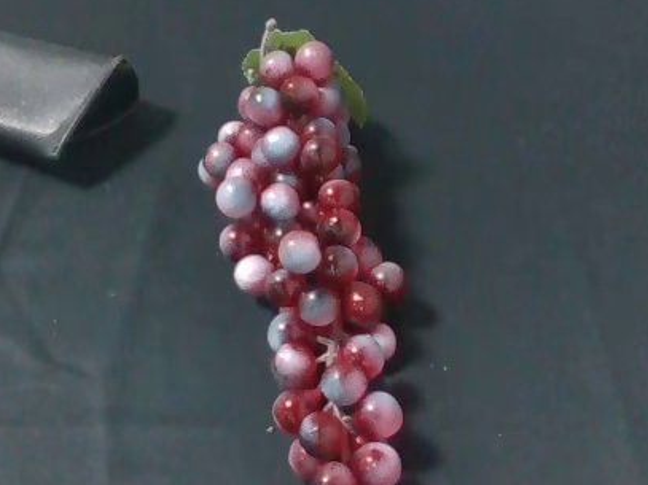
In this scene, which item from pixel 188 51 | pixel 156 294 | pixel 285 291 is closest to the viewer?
pixel 285 291

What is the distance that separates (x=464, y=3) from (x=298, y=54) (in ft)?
0.66

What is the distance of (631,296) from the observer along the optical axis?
458 mm

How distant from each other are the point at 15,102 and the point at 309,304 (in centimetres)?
23.4

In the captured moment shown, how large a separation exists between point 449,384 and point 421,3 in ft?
1.02

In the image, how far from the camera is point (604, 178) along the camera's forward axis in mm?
516

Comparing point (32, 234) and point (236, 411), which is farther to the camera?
point (32, 234)

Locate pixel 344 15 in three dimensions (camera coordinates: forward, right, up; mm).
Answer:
(646, 14, 151)

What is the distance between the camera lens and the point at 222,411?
0.43m

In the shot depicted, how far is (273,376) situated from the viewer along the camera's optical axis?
1.439 ft

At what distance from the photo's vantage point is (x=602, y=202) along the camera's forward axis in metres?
0.50

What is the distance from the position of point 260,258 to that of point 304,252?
0.111 ft

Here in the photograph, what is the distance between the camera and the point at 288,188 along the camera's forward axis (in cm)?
44.7

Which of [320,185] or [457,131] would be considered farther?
[457,131]

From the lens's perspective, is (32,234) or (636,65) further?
(636,65)

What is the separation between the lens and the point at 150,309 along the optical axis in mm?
472

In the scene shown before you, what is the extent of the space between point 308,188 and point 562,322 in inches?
5.31

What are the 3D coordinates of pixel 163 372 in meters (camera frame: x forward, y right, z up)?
(0.444, -0.075, -0.061)

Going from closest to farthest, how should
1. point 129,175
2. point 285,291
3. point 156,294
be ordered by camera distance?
point 285,291 → point 156,294 → point 129,175

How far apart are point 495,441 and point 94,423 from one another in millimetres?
177

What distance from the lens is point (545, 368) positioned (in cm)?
43.2

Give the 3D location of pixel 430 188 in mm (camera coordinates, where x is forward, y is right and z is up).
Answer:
(520, 58, 29)

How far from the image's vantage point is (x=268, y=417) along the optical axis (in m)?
0.42
